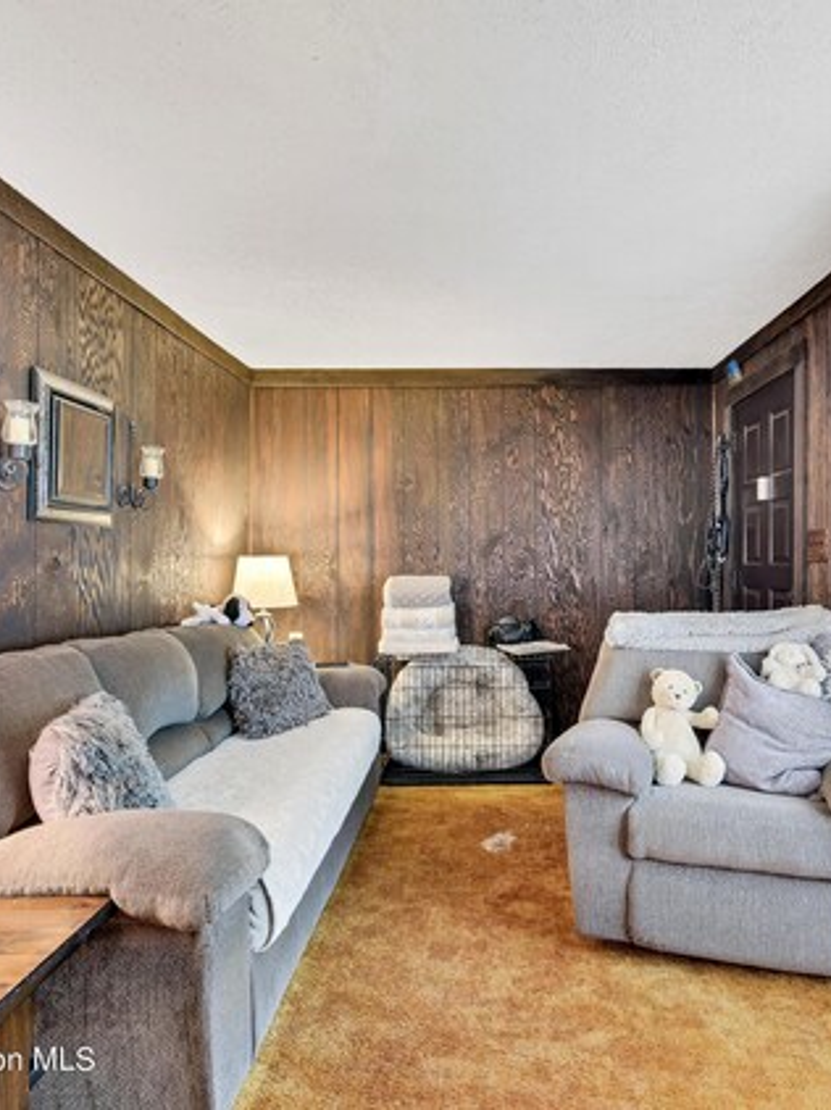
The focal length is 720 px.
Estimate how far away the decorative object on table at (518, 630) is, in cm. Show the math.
Opposite edges: (485, 639), (541, 630)
Actual span: about 34.1 cm
Span in pixels = sqrt((541 - 485)^2 + (639 - 630)^2) = 57 px
Distance from the camera = focal length * actual span / span in pixels = 720 * 34.1 / 57 = 430.7 cm
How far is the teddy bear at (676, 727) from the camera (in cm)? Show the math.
Opposite edges: (663, 668), (679, 785)
Actual span: about 39.5 cm
Span in pixels = sqrt((679 - 663)^2 + (785 - 668)^2) = 118 px
Distance from the camera = focal length * actual span / span in pixels = 720 * 39.5 / 118 = 241.0 cm
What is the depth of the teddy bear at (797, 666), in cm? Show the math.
Opposite edges: (760, 670), (826, 670)
Actual span: about 21.7 cm
Span in pixels = 826 - 760 = 66 px
Distance from the camera = focal length * actual span / span in pixels = 720 * 21.7 / 66 = 236.7 cm
